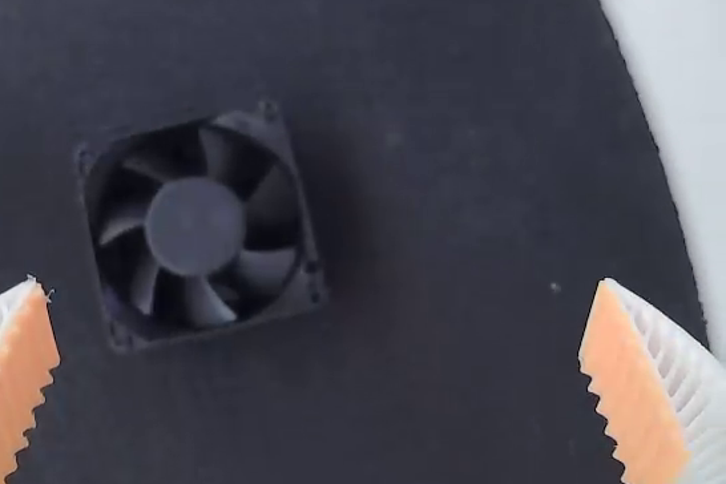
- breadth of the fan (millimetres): 92
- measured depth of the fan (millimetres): 304
